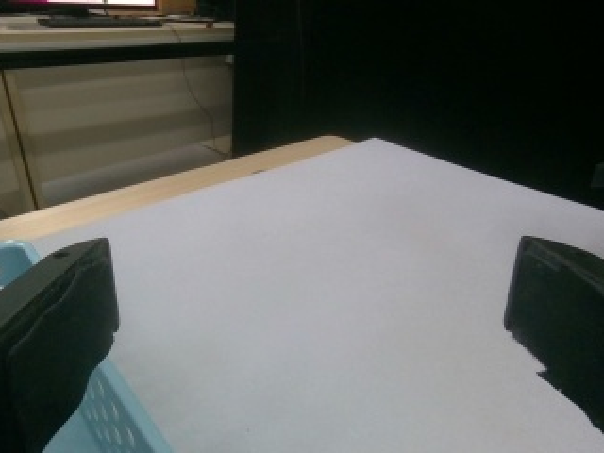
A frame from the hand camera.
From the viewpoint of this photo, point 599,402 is 7 centimetres away.
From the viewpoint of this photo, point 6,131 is 123 centimetres away.
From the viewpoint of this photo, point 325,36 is 126 centimetres away.
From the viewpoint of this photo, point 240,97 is 162 centimetres away.
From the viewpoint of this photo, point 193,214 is 46 centimetres away.
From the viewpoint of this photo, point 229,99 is 191 centimetres away.
